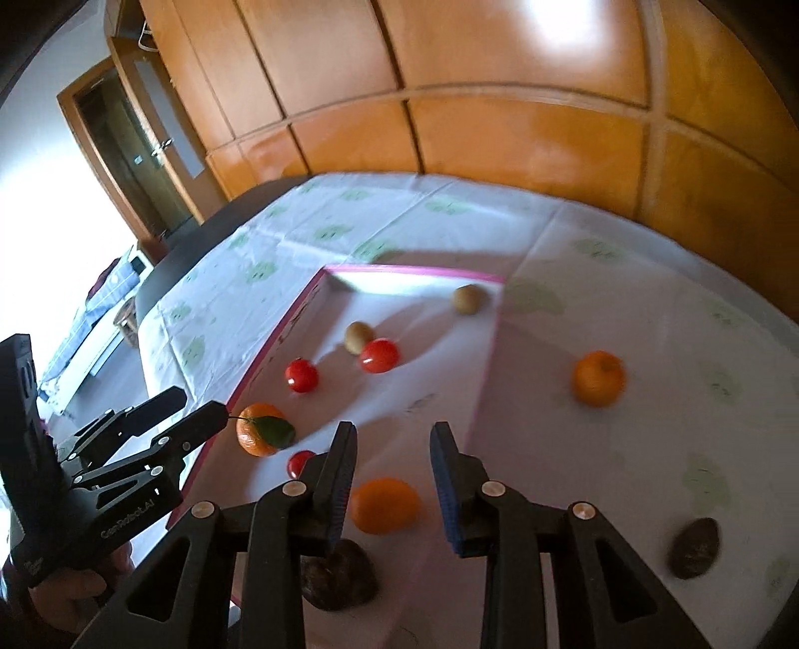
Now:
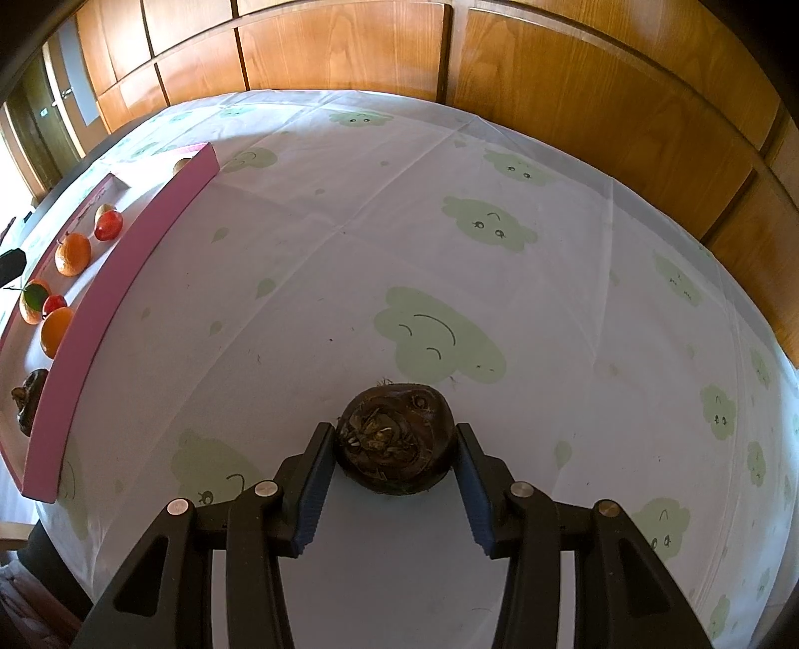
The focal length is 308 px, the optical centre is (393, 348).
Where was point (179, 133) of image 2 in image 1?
[381, 223]
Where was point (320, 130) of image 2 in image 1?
[579, 265]
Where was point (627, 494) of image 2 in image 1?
out of view
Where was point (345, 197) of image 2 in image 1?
[646, 364]
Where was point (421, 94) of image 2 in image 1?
[623, 210]
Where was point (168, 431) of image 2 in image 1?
hidden
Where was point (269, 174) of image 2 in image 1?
[570, 326]
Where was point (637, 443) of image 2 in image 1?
out of view
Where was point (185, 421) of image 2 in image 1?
hidden
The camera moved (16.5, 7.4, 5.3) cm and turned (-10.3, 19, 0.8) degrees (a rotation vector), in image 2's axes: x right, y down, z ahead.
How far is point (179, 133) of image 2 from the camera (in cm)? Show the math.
Match in image 1: (381, 223)
Lens distortion: too large to triangulate
Estimated depth: about 27.5 cm
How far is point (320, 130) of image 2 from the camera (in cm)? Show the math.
Match in image 1: (579, 265)
Lens distortion: too large to triangulate
Estimated depth: about 23.7 cm
